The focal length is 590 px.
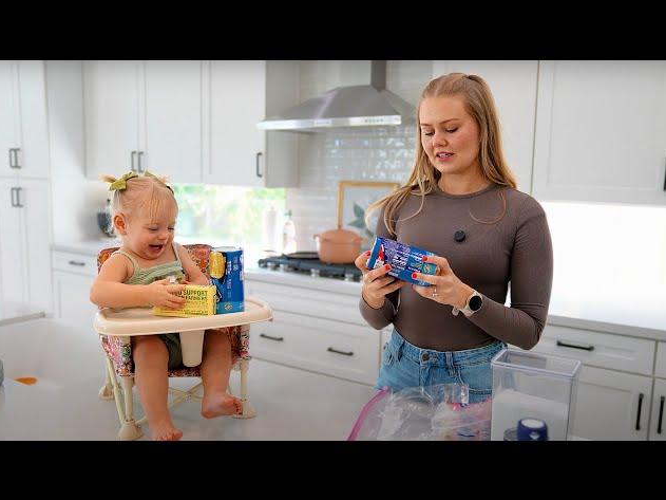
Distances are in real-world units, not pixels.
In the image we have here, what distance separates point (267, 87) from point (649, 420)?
2484mm

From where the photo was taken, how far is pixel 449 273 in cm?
104

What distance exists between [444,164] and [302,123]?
1942mm

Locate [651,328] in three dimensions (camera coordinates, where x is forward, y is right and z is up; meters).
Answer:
(2.18, 1.18, -0.29)

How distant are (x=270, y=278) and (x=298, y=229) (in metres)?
0.76

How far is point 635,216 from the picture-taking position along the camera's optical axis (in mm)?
2756

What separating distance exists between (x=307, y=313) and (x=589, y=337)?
4.32 feet

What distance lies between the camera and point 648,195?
7.85 feet

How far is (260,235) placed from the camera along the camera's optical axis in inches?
158

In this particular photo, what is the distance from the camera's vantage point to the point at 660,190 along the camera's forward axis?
237 cm

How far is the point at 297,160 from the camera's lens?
367 centimetres

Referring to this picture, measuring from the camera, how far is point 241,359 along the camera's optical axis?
50.8 inches

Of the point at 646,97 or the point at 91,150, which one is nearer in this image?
the point at 646,97

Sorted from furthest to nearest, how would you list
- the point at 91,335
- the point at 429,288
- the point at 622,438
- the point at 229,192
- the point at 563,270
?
1. the point at 229,192
2. the point at 563,270
3. the point at 622,438
4. the point at 91,335
5. the point at 429,288

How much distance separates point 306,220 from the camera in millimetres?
3708

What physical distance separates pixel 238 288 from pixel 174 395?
34 cm

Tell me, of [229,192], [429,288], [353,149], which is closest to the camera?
[429,288]

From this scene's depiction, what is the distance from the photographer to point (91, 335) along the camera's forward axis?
1713mm

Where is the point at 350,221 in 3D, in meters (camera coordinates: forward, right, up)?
(3.47, 0.11, 0.17)

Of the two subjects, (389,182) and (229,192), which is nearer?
(389,182)

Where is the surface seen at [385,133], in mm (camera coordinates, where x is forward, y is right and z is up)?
(3353, 301, 663)

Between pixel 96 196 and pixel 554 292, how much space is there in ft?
10.3
